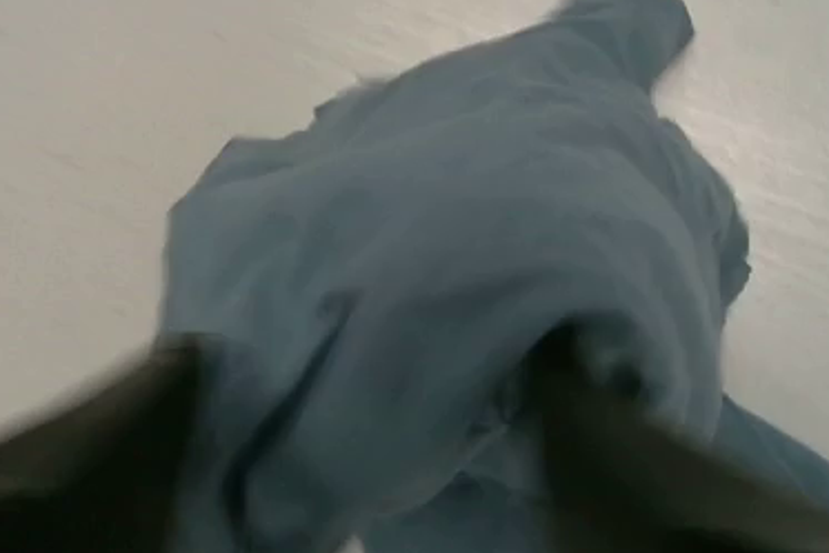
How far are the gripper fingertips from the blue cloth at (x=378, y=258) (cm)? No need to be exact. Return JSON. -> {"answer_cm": 2}
